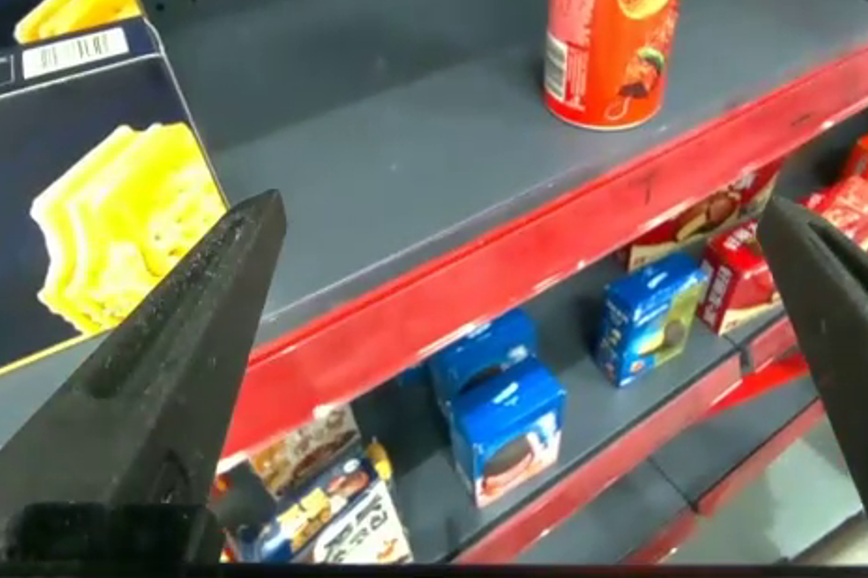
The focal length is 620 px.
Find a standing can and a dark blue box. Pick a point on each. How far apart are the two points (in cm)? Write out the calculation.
Standing can: at (618, 8), depth ~ 28.4 cm
Dark blue box: at (4, 202), depth ~ 18.9 cm
Gap across the image ~ 23.4 cm
Depth gap = 28.4 - 18.9 = 9.5 cm
Total distance = sqrt(gap across the image**2 + depth gap**2) = sqrt(23.4**2 + 9.5**2) = 25.3 cm
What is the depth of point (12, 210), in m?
0.192
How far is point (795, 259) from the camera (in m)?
0.113
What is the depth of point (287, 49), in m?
0.397
